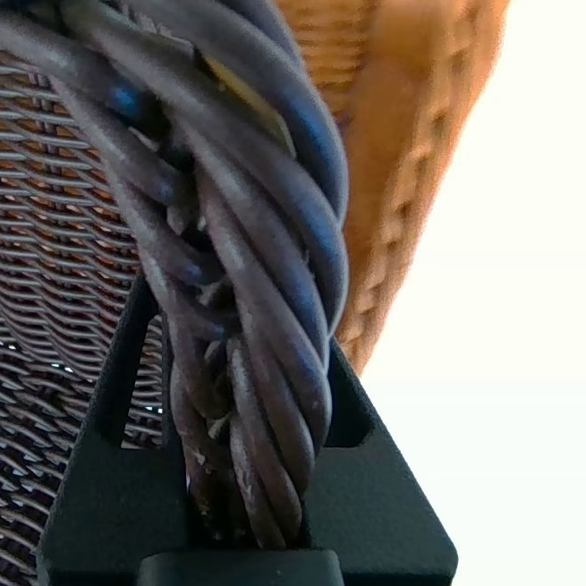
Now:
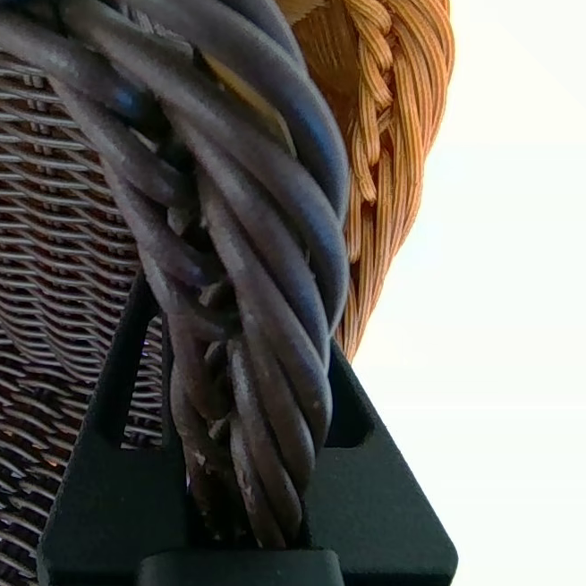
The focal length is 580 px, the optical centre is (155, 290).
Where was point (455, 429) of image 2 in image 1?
[476, 373]
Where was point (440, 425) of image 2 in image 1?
[462, 368]
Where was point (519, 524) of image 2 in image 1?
[535, 470]
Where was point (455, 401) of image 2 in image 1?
[477, 343]
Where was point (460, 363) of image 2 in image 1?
[483, 305]
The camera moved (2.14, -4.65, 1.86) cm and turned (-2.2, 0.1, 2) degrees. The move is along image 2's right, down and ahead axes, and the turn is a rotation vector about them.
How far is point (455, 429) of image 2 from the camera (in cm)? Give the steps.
In image 1: (476, 373)
Lens distortion: small
Without the rotation = (476, 373) rotated by (2.2, -0.1, -2) degrees = (476, 339)
Shift in y = 339 - 429 = -90 px
Pixels from centre = 339 - 290 = 49 px
Depth = (focal length * move down - pixels from centre * move ahead) / shift = (580 * (-4.65) - 49 * 1.86) / (-90) = (-2697 - 91.14) / (-90) = -2788.14 / (-90) = 31.0 cm
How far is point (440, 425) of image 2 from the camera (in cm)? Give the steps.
In image 1: (462, 368)
Lens distortion: small
Without the rotation = (462, 368) rotated by (2.2, -0.1, -2) degrees = (462, 335)
Shift in y = 335 - 425 = -90 px
Pixels from centre = 335 - 290 = 45 px
Depth = (focal length * move down - pixels from centre * move ahead) / shift = (580 * (-4.65) - 45 * 1.86) / (-90) = (-2697 - 83.7) / (-90) = -2780.7 / (-90) = 30.9 cm
